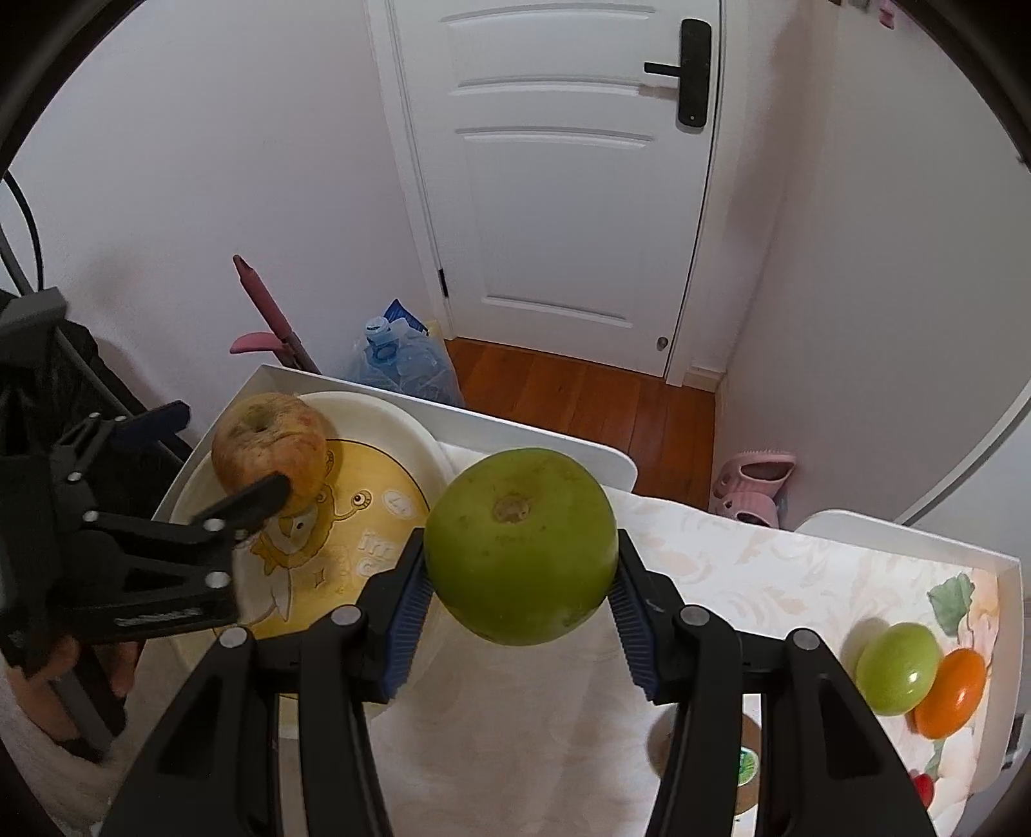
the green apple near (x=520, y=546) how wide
1.8 inches.

